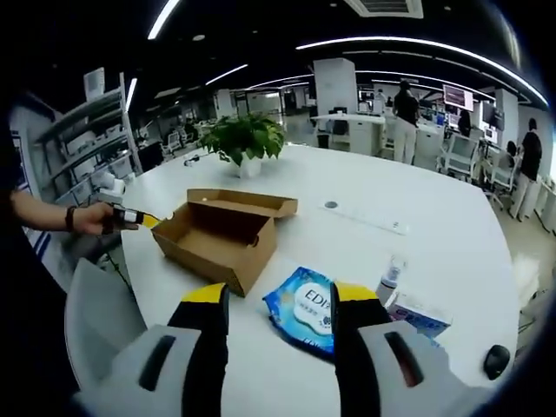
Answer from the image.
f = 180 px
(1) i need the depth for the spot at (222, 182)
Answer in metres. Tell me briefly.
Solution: 0.83m or so.
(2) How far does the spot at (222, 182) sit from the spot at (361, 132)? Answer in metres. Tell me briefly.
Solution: Looks like 2.73m.
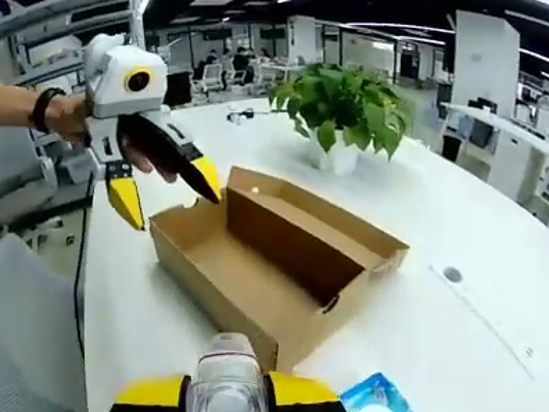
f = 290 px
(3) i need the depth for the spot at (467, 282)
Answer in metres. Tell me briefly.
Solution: 0.44m or so.
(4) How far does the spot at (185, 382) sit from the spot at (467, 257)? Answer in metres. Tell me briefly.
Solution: Looks like 0.60m.
